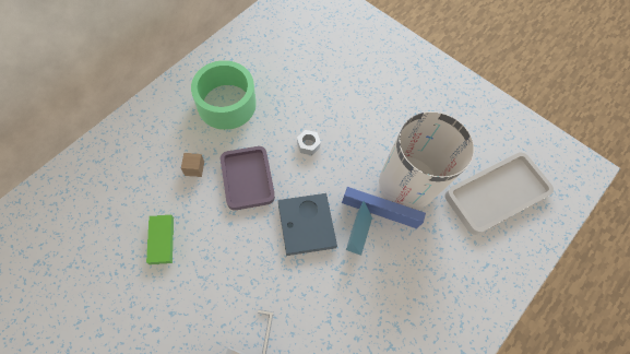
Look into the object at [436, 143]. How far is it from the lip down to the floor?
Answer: approx. 11.6cm
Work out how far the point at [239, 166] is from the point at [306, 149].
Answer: approx. 10.4cm
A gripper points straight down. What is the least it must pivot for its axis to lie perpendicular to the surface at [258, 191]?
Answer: approx. 0 degrees
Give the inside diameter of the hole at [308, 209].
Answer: approx. 2.7cm
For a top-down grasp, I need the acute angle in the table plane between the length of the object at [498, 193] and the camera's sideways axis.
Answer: approx. 29 degrees
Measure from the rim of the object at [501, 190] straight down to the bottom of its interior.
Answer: approx. 0.8cm
